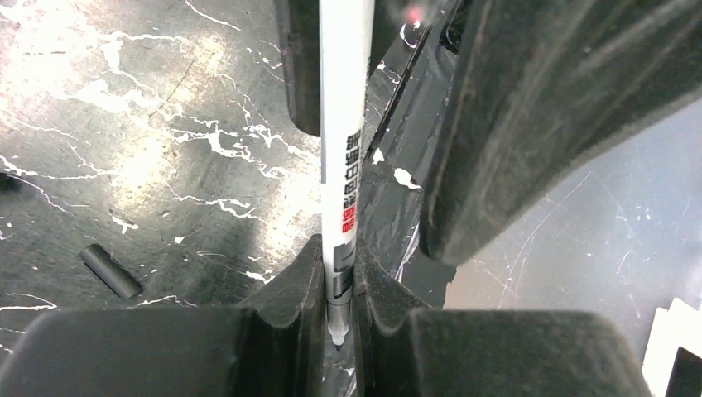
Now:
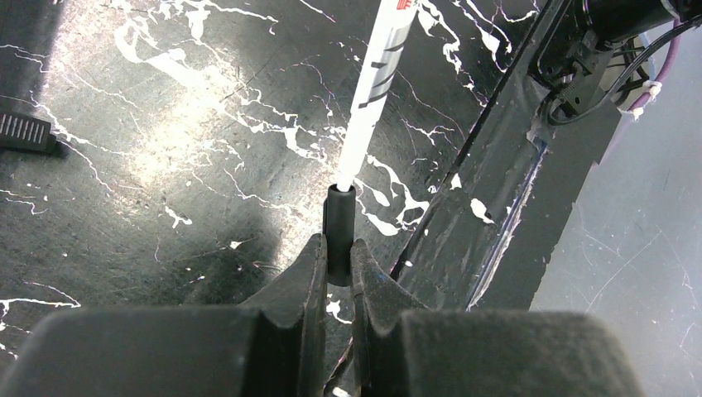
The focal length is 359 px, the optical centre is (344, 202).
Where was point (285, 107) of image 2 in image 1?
[205, 116]
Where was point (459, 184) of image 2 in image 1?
[381, 158]
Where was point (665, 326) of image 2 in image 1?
[600, 256]
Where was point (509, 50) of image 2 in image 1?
[417, 25]
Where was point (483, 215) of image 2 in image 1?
[408, 182]
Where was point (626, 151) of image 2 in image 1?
hidden
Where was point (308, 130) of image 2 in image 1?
[229, 132]
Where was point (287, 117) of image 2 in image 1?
[208, 124]
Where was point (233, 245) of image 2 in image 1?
[177, 240]
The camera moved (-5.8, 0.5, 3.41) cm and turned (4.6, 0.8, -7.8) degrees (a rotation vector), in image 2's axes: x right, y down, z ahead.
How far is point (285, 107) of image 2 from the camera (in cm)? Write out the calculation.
In image 1: (205, 116)
Lens distortion: small
With the camera's turn undone = (205, 116) rotated by (-4.6, -0.8, 7.8) degrees = (213, 127)
Parallax in x = 213 − 285 = -72 px
Pixels from centre = 213 − 344 = -131 px
Depth = (focal length × move right − pixels from centre × move ahead) / parallax = (359 × (-5.8) − (-131) × 3.41) / (-72) = (-2082.2 − (-446.71)) / (-72) = -1635.49 / (-72) = 22.7 cm
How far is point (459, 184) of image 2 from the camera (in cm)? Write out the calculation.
In image 1: (381, 158)
Lens distortion: small
With the camera's turn undone = (381, 158) rotated by (-4.6, -0.8, 7.8) degrees = (379, 192)
Parallax in x = 379 − 459 = -80 px
Pixels from centre = 379 − 344 = 35 px
Depth = (focal length × move right − pixels from centre × move ahead) / parallax = (359 × (-5.8) − 35 × 3.41) / (-80) = (-2082.2 − 119.35) / (-80) = -2201.55 / (-80) = 27.5 cm
